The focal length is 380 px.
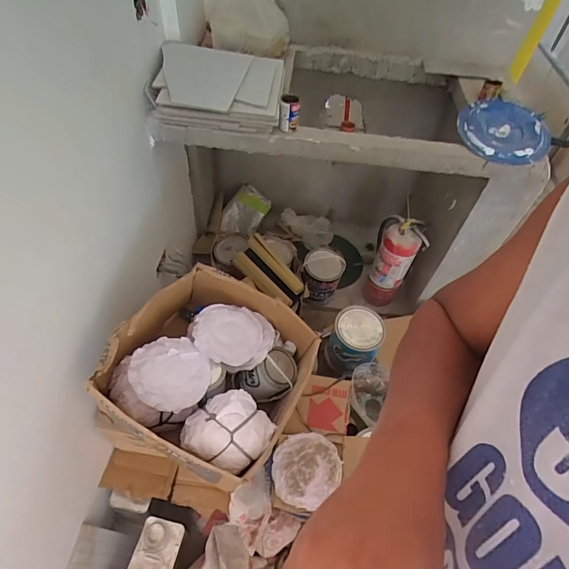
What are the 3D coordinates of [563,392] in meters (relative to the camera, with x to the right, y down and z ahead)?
(0.151, 0.058, 0.205)

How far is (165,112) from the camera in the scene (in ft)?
3.15

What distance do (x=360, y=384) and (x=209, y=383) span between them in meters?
0.46

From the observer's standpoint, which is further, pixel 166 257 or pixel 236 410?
pixel 166 257

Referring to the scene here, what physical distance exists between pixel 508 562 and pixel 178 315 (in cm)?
97.8

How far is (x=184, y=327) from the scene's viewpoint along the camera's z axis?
3.602 feet

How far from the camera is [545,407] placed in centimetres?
21.4

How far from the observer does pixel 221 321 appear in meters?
0.95

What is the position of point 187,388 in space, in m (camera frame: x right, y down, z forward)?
(-0.215, 0.231, 0.840)

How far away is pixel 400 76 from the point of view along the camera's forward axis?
4.549 ft

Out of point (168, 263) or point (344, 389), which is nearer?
point (344, 389)

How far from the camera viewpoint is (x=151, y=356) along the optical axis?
855 millimetres

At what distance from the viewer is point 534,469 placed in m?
0.21

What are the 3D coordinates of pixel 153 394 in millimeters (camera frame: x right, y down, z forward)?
(-280, 236, 813)

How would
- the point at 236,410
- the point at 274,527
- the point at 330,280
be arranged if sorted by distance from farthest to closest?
the point at 330,280, the point at 274,527, the point at 236,410

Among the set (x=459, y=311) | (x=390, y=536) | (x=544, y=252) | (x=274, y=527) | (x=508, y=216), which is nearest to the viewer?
(x=390, y=536)

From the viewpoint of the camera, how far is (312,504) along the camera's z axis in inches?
35.40

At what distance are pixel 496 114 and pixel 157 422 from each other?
121.7 centimetres

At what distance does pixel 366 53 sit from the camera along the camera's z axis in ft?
4.39

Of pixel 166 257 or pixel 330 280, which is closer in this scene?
pixel 166 257

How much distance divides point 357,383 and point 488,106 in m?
0.88

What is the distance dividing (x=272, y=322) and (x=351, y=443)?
369 millimetres

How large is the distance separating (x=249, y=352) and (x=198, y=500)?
46.8cm
